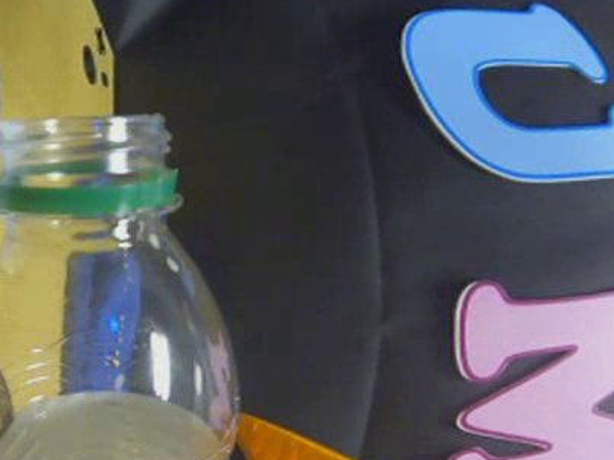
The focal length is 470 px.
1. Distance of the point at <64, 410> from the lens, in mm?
73 millimetres
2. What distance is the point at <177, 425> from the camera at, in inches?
3.4 inches
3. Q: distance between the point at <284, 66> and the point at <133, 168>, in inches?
17.7 inches
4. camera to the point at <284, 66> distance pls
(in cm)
48.8 centimetres
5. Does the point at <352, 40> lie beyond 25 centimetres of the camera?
Yes
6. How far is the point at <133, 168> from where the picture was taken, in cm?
8.1 centimetres
